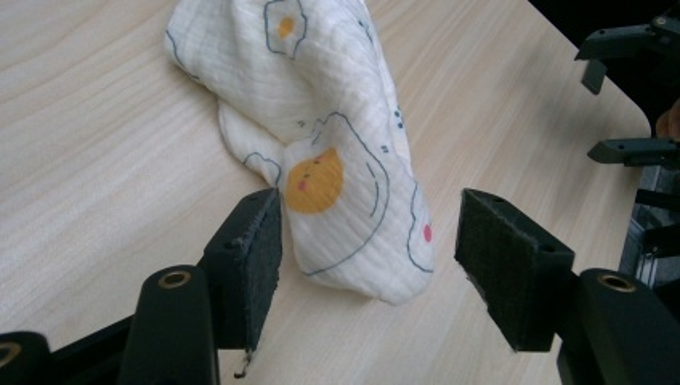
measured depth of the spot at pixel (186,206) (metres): 0.174
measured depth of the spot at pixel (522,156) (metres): 0.271
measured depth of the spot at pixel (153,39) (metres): 0.195
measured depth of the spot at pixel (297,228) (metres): 0.154
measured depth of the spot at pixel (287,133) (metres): 0.186
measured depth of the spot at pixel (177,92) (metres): 0.190
